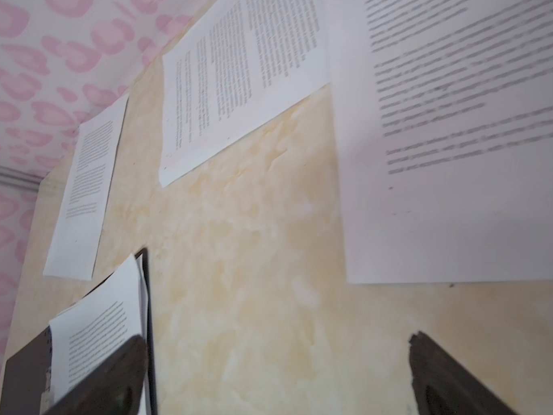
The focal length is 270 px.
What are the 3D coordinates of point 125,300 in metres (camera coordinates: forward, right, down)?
(0.320, -0.176, 0.101)

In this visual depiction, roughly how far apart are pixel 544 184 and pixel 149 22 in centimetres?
51.5

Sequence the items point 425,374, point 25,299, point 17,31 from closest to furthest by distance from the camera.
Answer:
point 425,374 < point 17,31 < point 25,299

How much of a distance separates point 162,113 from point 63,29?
22.4 centimetres

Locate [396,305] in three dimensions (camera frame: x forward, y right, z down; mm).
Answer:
(158, 69, 52)

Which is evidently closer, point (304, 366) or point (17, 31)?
point (304, 366)

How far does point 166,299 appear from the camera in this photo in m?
0.285

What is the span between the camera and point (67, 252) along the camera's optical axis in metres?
0.480

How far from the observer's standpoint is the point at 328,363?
0.573 feet

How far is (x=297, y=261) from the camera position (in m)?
0.202

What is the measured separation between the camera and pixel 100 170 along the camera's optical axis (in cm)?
47.1

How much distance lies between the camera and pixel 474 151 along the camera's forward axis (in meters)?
0.149

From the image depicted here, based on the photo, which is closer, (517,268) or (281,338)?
(517,268)

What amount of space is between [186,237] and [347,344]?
0.187 metres

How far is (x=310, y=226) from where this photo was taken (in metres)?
0.201

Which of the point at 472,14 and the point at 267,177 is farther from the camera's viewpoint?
the point at 267,177

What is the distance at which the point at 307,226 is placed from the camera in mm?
203

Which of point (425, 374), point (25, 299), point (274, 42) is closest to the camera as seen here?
point (425, 374)

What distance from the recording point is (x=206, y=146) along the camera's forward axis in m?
0.297

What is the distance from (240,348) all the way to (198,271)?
0.081 m

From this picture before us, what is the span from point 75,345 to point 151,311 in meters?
0.175

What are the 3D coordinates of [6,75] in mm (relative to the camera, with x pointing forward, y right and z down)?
(467, -476, -219)

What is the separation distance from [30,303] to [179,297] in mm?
482
